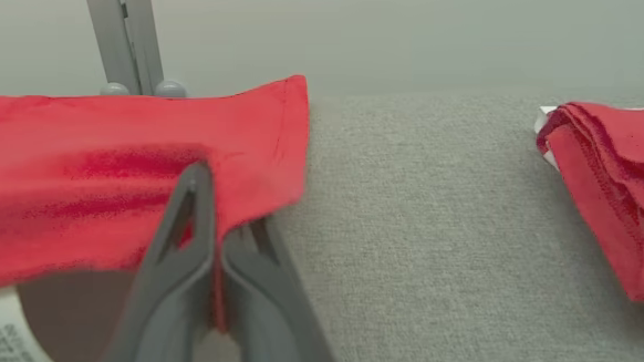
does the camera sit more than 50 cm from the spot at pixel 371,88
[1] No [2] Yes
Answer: 2
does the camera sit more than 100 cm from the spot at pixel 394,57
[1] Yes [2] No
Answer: 2
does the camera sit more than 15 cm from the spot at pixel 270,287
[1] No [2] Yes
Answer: 1
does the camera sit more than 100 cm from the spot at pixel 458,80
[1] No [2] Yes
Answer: 1
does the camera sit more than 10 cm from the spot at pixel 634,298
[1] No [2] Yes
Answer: 2
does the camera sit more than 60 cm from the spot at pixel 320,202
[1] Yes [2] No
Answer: 2
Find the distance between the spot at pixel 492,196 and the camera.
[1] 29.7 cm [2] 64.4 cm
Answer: 1
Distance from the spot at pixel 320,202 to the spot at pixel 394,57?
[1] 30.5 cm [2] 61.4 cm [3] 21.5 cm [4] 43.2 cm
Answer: 4
